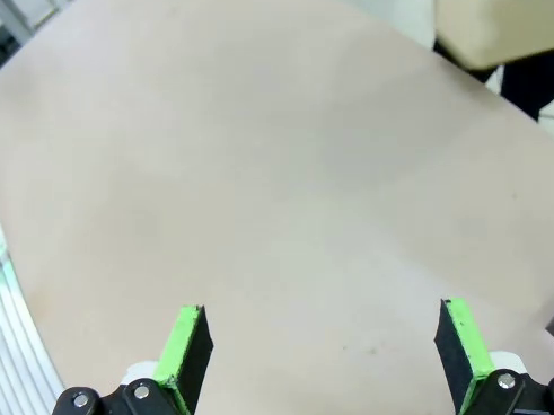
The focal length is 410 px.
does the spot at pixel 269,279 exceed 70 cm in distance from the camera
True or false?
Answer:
False.
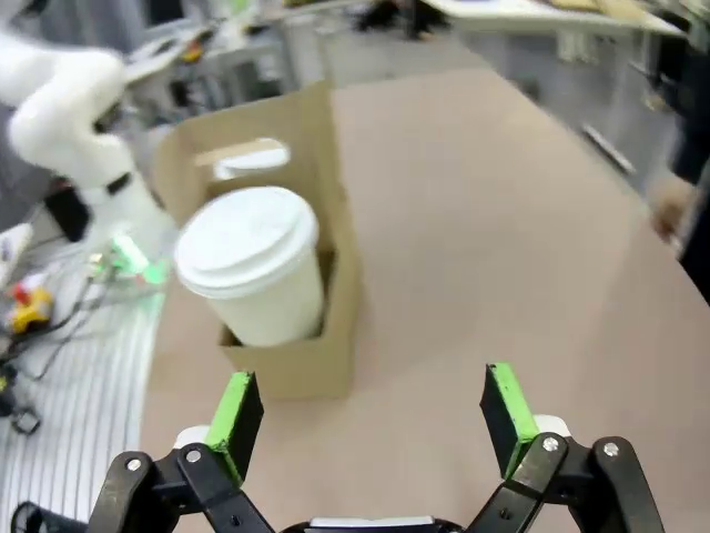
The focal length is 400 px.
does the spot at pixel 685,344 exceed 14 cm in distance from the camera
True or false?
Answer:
True.
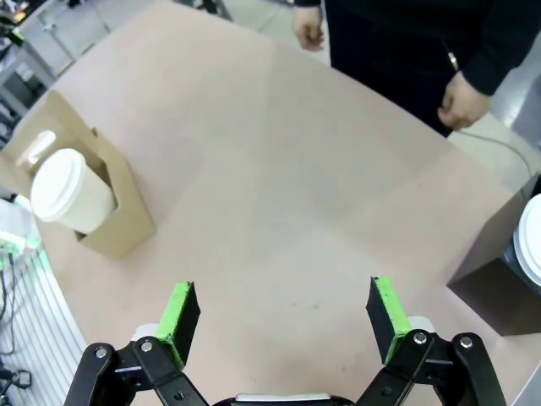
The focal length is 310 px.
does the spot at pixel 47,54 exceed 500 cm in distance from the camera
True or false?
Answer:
False.
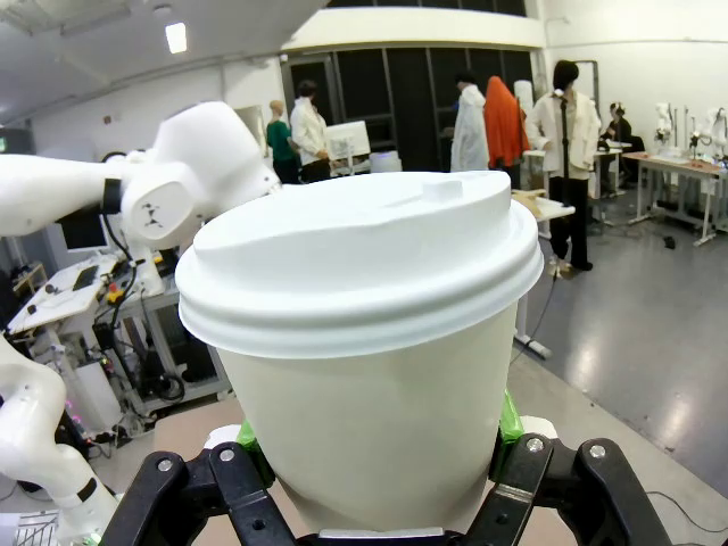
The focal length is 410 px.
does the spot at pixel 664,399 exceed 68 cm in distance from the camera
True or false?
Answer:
True.
